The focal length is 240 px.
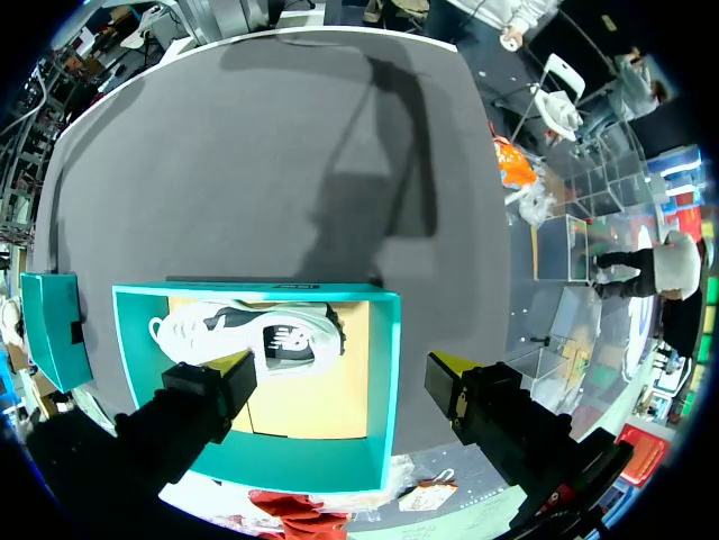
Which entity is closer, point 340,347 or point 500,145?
point 340,347

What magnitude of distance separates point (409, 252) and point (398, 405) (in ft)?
0.889

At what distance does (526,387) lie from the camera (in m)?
1.000

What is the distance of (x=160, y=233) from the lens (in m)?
0.333

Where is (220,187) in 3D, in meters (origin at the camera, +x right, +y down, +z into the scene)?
(-0.223, -0.139, 0.346)

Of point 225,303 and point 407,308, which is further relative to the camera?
point 407,308

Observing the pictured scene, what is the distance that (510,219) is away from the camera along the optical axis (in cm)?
124.2

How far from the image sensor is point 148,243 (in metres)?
0.330

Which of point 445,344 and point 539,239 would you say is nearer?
point 445,344

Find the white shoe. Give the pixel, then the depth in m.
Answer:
(214, 332), 0.260 m

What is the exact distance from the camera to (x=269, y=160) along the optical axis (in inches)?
13.92

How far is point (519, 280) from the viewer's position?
125.0 centimetres

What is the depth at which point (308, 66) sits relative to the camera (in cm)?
35.9

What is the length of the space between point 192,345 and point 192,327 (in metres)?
0.026

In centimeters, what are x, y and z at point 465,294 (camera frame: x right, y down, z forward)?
(20.1, 4.4, 38.5)

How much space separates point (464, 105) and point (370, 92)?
0.216 m

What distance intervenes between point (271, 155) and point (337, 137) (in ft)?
0.384

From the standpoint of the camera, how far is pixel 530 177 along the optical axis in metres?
1.143
